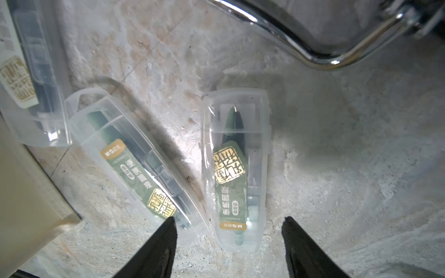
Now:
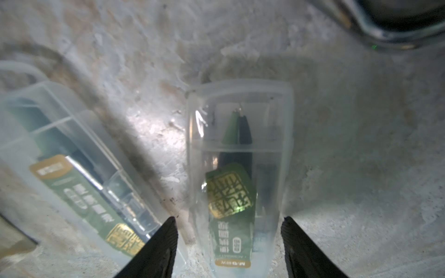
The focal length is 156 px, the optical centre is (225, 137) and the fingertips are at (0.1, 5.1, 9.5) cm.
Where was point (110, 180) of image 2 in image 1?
[147, 155]
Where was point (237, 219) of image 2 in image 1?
[234, 184]
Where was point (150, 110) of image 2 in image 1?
[177, 110]
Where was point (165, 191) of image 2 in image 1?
[184, 170]
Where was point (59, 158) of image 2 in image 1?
[118, 142]
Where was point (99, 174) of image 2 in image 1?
[140, 153]
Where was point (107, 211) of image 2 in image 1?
[147, 179]
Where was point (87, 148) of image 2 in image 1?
[133, 135]
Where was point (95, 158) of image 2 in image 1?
[138, 142]
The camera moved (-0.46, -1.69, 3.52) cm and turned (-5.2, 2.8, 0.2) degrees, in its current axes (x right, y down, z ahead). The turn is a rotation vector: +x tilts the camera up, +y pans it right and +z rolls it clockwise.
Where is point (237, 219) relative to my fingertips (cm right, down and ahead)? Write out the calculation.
In image 1: (234, 184)
Lens distortion: small
Corrected for the turn = (234, 184) rotated by (5.2, -2.8, -0.2) degrees = (226, 169)
Shift in y = 169 − 219 = -50 px
Pixels from centre = 169 − 137 = 32 px
Depth = (focal length × move down − pixels from centre × move ahead) ÷ shift = (156 × (-1.69) − 32 × 3.52) ÷ (-50) = (-263.64 − 112.64) ÷ (-50) = -376.28 ÷ (-50) = 7.5 cm
Right of the camera ≈ 0.6 cm
Down from the camera ≈ 3.7 cm
From the fingertips = (right, down, depth) − fingertips = (0.6, 3.7, 7.5) − (0.1, 5.1, 9.5) = (0.5, -1.4, -2.0) cm
Would closing now pinch that exact spot? no
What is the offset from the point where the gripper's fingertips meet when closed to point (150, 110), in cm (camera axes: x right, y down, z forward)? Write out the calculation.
In image 1: (177, 110)
Lens distortion: small, but non-square pixels can throw off triangulation
Depth ≈ 7.7 cm
Right of the camera = (x − centre x) × depth ÷ focal length = (150 − 225) × 7.7 ÷ 156 = -3.7 cm
Down from the camera = (y − centre y) × depth ÷ focal length = (110 − 137) × 7.7 ÷ 156 = -1.3 cm
From the fingertips = (right, down, depth) − fingertips = (-3.7, -1.3, 7.7) − (0.1, 5.1, 9.5) = (-3.8, -6.4, -1.8) cm
Would closing now pinch that exact spot? no
